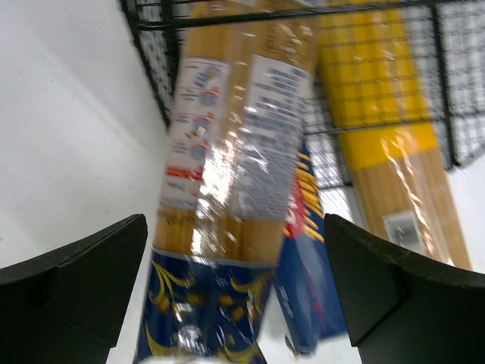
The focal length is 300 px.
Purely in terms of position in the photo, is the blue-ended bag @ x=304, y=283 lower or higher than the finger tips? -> In the photo, the blue-ended bag @ x=304, y=283 appears lower than the finger tips.
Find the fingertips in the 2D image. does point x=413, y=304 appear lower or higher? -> Point x=413, y=304 is lower in the 2D image.
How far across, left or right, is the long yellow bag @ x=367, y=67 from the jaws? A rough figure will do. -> That's 11 cm to the right.
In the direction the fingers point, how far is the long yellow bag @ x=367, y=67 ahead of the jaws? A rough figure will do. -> Around 15 cm to go.
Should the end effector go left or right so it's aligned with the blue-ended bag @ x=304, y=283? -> Hmm, right.
